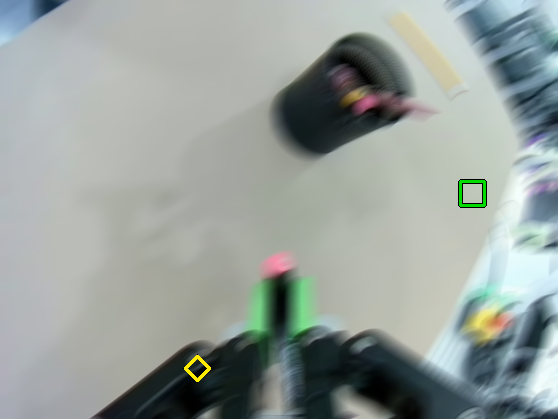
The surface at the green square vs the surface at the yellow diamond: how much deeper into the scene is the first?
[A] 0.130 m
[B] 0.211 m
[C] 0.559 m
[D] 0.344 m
D
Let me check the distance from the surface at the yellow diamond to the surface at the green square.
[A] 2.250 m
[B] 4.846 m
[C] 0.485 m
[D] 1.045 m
C
